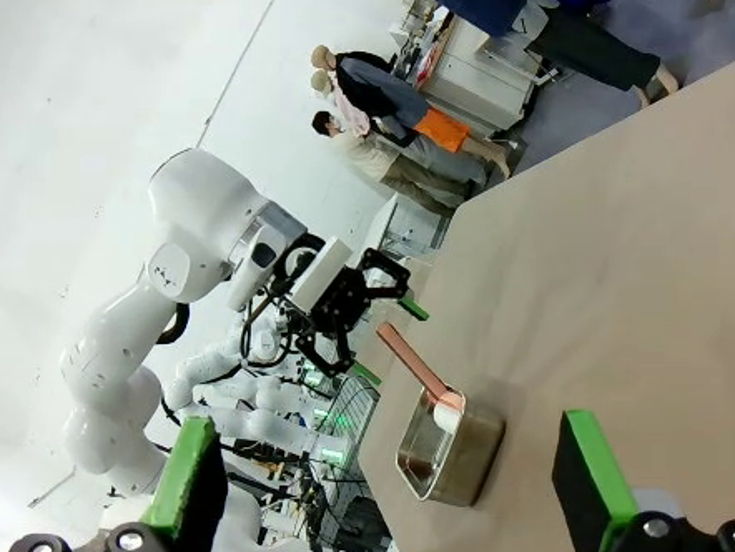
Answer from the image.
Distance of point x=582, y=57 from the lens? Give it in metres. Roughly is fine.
2.3
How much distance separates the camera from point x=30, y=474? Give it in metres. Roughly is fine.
4.2
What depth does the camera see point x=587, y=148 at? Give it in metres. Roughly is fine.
0.7
